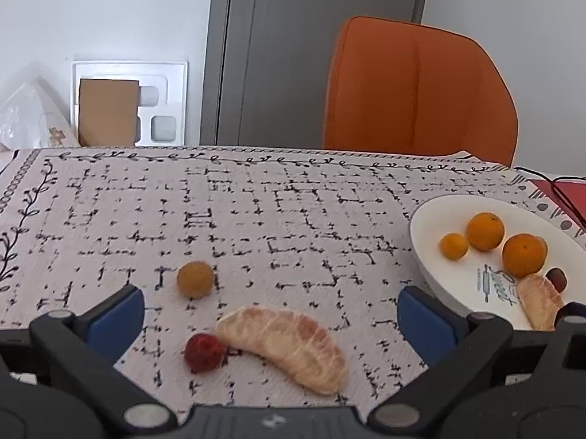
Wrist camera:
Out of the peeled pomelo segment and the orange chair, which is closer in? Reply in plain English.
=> The peeled pomelo segment is nearer.
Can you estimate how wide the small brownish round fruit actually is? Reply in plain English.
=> That'd be about 3 centimeters.
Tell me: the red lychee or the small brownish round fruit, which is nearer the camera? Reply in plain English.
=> The red lychee is closest.
